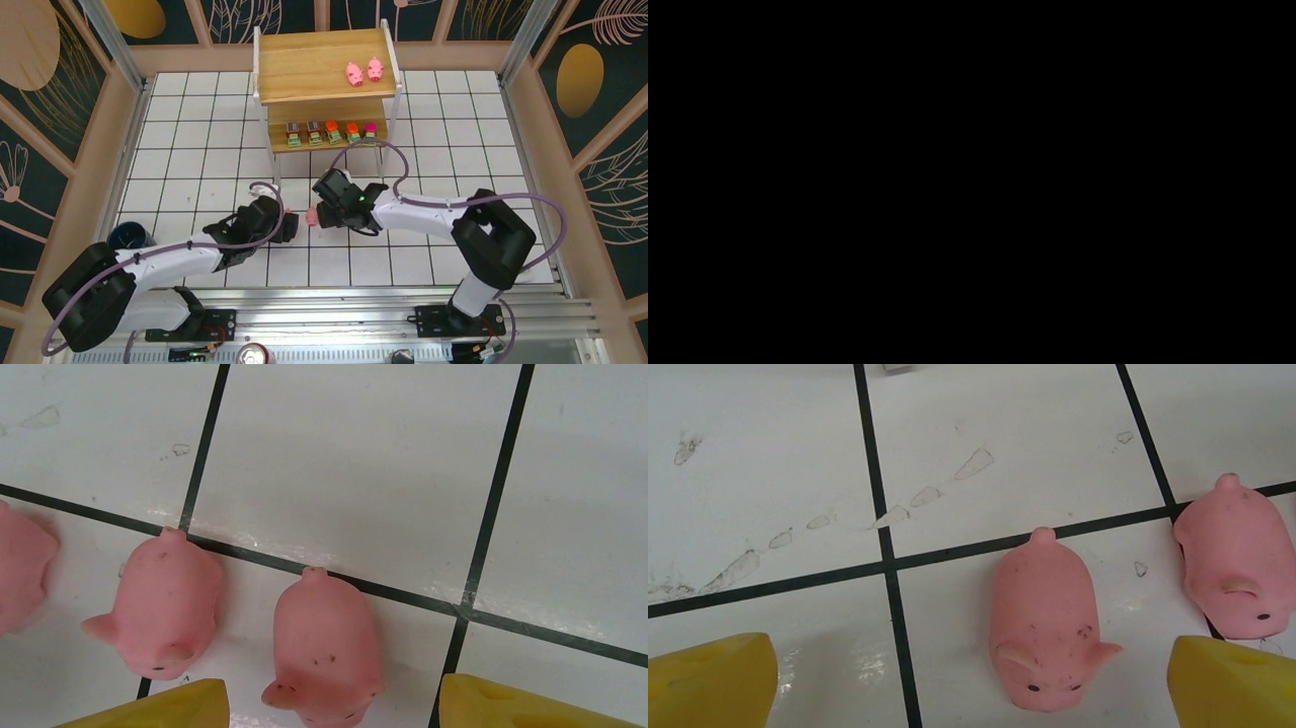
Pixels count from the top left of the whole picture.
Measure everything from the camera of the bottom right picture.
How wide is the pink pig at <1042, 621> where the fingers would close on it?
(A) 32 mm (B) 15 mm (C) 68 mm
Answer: A
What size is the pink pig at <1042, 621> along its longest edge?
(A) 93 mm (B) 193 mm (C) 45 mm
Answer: C
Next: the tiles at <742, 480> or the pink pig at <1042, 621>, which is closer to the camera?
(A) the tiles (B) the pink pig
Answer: B
